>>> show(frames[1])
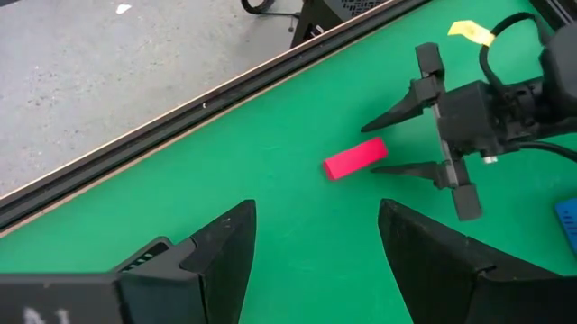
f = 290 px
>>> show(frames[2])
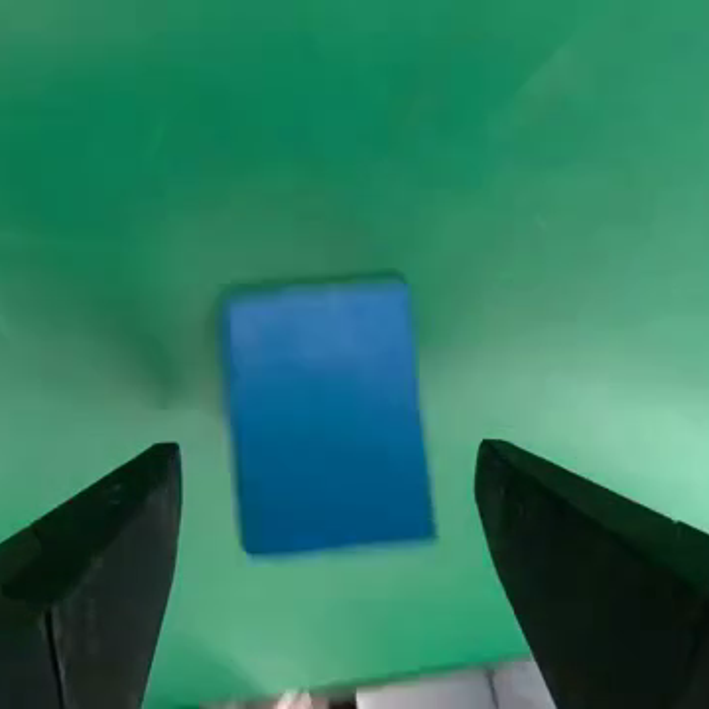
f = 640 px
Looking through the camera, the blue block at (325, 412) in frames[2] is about 9.5 centimeters away.
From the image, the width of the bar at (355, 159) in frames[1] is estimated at 2.6 centimeters.
